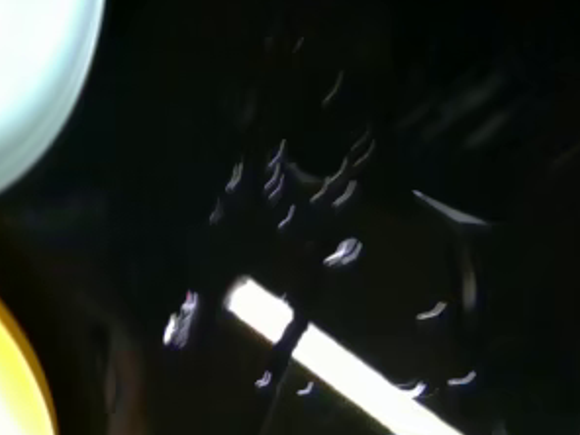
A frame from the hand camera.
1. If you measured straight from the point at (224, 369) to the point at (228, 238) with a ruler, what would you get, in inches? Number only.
1.8
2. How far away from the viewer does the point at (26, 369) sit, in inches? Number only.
8.0
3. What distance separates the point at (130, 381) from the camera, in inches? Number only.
8.5
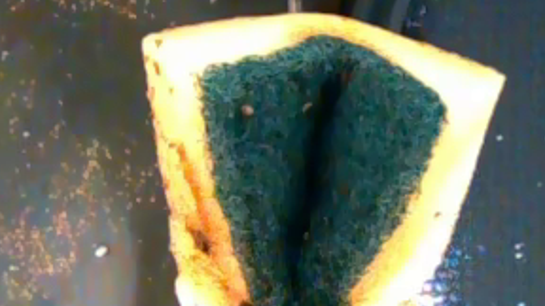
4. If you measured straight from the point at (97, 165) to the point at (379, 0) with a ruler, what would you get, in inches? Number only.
4.4
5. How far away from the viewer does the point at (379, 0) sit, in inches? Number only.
6.9
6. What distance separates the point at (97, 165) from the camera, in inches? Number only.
8.5
